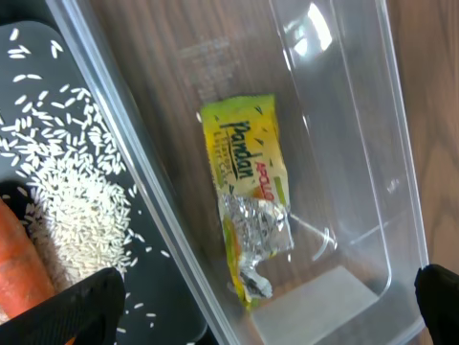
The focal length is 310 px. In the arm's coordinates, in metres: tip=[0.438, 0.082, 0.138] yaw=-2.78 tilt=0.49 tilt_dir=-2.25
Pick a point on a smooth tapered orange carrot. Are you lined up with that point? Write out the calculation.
Smooth tapered orange carrot: at (2, 260)
Spot straight below the gripper: (186, 179)
Offset right in the image ≈ -0.103 m
Offset up in the image ≈ -0.030 m
Image right, in the arm's axes = (cos(yaw), sin(yaw)) = (cos(-2.78), sin(-2.78)) = (-0.935, -0.354)
Image up, in the arm's axes = (-sin(yaw), cos(yaw)) = (0.354, -0.935)
Move = offset right · image right + offset up · image up = -0.103 · (-0.935, -0.354) + (-0.030) · (0.354, -0.935) = (0.086, 0.065) m
Goal = tip + move = (0.438, 0.082) + (0.086, 0.065) = (0.524, 0.147) m
Distance to move = √(0.086² + 0.065²) = 0.108 m
Lined up (within 0.02 m)? 0.108 ≥ 0.02, so no
